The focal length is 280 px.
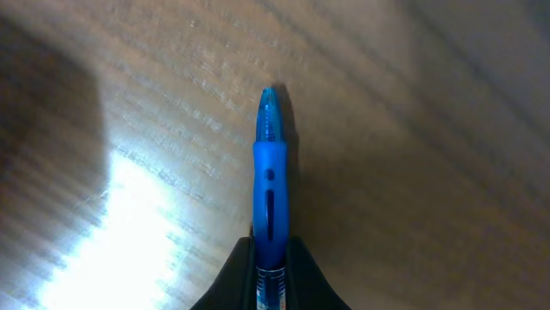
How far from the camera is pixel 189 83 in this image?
93mm

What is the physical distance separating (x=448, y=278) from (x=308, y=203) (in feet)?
0.200

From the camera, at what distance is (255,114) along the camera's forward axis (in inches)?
3.74

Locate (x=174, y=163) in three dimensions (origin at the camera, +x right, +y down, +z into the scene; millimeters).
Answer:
(-34, 3, 96)

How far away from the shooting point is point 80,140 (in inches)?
3.70

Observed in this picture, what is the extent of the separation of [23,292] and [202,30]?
0.369ft

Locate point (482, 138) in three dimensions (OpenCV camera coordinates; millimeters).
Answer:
(73, -6, 99)

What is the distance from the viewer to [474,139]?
0.099 metres

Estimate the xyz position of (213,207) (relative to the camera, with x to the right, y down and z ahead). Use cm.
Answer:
(-2.1, 1.9, 9.9)

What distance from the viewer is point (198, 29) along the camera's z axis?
0.091m

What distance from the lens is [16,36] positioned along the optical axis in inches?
3.50

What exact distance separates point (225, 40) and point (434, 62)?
0.231ft

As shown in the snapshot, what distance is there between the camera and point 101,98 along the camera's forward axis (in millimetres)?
92

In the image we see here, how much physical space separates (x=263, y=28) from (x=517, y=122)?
0.094 m

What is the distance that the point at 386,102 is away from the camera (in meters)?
0.096

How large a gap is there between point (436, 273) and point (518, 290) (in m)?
0.033

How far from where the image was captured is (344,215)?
0.101m

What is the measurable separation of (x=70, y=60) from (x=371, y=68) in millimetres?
99
